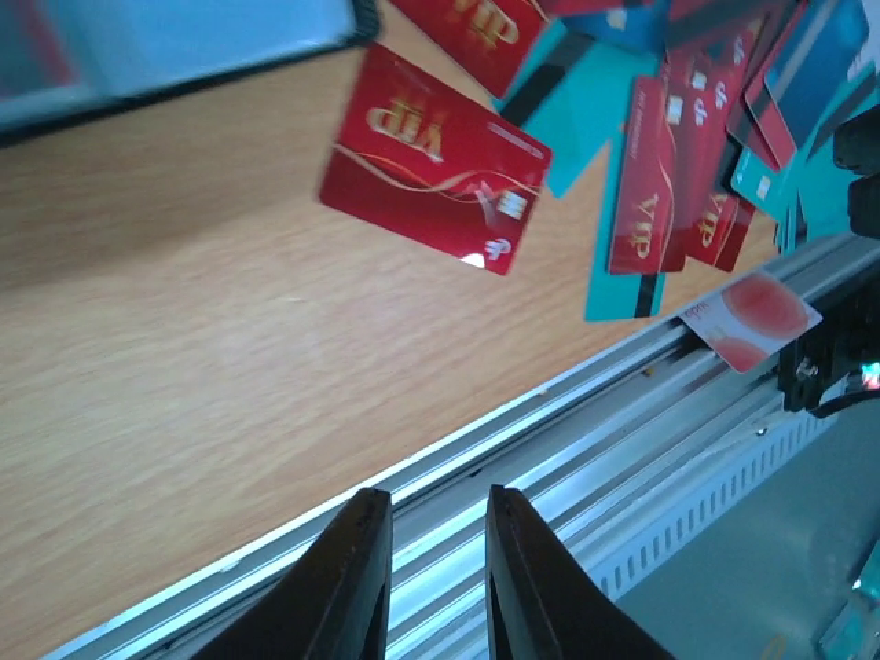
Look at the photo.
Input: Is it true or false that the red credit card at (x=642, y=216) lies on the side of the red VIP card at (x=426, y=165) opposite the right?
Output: false
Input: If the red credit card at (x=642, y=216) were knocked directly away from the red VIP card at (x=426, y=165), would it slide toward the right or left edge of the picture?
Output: right
